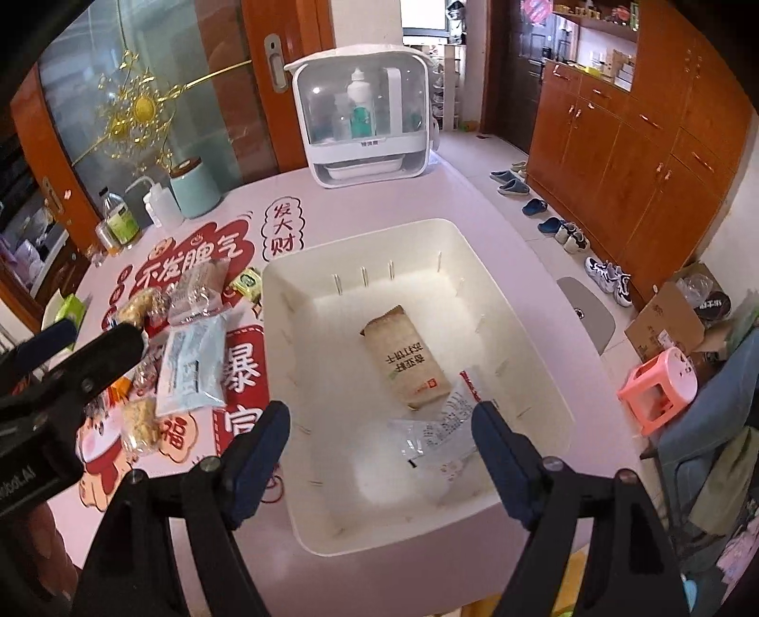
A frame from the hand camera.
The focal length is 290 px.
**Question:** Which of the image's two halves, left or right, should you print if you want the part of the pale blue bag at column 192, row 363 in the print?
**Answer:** Left.

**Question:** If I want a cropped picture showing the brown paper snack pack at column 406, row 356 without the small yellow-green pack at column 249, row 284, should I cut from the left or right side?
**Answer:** Left.

